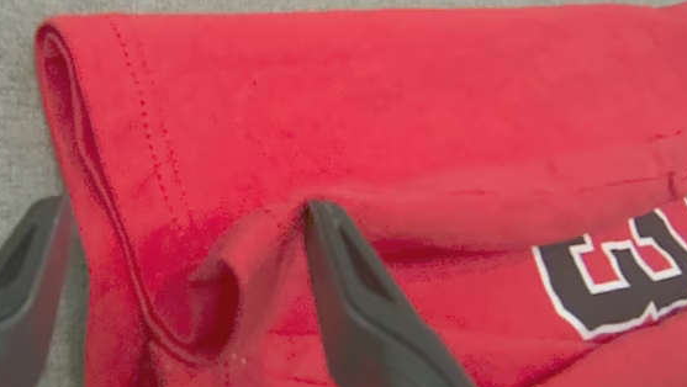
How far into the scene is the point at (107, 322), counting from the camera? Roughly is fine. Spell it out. One hundred sixteen millimetres.
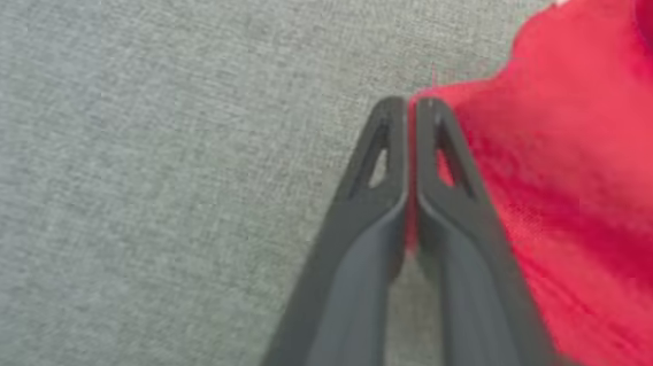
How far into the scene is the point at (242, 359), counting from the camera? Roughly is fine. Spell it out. One hundred thirty-five millimetres.
